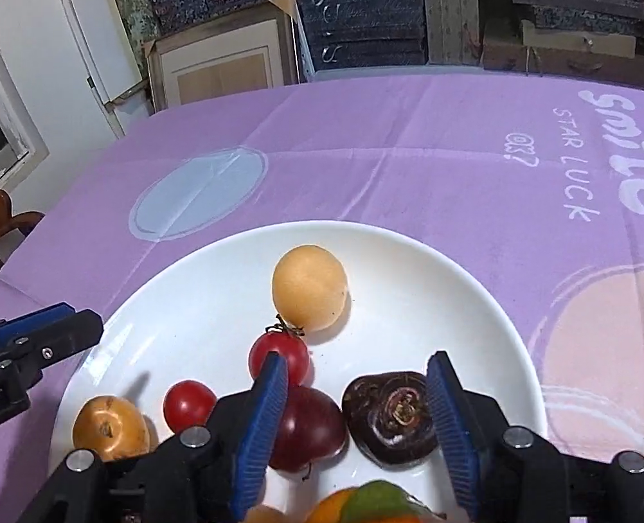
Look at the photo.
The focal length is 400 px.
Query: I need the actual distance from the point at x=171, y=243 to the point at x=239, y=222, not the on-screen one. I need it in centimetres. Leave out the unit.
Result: 6.8
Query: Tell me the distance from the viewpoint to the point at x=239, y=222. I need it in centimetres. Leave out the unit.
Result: 33.3
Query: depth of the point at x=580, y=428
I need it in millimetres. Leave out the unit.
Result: 147
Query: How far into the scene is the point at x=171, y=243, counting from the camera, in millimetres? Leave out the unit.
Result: 340
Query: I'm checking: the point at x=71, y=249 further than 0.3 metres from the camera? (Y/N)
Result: Y.
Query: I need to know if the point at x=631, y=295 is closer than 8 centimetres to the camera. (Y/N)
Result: N.
